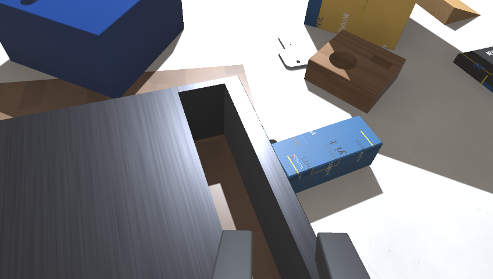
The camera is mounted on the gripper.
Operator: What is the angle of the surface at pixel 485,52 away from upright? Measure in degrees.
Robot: 81
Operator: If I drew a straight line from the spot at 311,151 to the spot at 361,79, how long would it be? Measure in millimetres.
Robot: 98
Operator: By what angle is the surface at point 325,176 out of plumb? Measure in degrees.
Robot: 0
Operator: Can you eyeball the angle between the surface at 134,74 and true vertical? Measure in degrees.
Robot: 0
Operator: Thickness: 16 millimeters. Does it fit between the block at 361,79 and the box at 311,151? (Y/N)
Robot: Y
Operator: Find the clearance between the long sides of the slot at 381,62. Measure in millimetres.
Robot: 10
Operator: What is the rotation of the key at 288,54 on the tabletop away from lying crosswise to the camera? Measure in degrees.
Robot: 72
